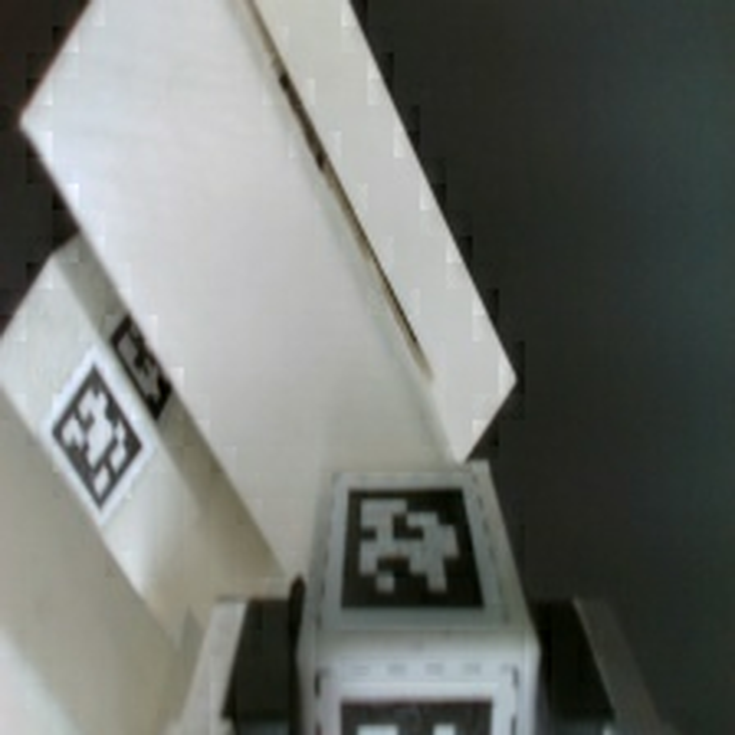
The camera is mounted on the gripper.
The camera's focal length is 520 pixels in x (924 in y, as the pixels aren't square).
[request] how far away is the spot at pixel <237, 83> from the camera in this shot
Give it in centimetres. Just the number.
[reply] 8
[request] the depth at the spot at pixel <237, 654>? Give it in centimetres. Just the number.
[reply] 7
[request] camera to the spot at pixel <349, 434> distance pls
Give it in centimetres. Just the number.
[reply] 10
